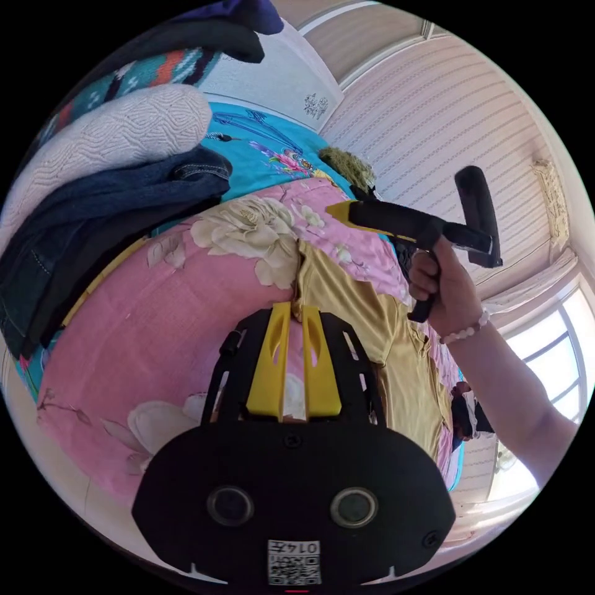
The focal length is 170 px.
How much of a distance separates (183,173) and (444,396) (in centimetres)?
107.5

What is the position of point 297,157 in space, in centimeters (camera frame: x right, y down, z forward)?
(-1.3, -61.6, 58.6)

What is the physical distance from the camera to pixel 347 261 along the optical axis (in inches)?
15.35

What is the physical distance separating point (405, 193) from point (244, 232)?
2038 millimetres

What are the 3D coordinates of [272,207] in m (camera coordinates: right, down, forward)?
(-0.053, -0.182, 0.303)

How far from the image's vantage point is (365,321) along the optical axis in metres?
0.33

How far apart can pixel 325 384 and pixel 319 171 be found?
0.83 m

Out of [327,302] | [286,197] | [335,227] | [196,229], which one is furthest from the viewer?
[335,227]

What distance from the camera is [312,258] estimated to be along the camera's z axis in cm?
29.8

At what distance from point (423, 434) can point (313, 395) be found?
561 millimetres

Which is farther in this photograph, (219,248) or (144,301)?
(219,248)

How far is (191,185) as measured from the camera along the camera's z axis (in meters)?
0.14

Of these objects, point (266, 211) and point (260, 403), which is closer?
point (260, 403)

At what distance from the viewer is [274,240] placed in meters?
0.26

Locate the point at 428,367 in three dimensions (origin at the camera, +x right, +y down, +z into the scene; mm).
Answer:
(486, 245, 528)

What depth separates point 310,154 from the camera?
0.75 m

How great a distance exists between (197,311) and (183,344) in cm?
3.4

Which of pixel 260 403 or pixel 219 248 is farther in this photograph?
pixel 219 248

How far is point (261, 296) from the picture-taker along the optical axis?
0.20m

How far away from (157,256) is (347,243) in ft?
1.33

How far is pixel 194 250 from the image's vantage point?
17.0 cm

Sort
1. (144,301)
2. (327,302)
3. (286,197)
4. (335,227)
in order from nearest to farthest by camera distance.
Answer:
(144,301)
(327,302)
(286,197)
(335,227)

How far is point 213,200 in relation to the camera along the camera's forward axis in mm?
223
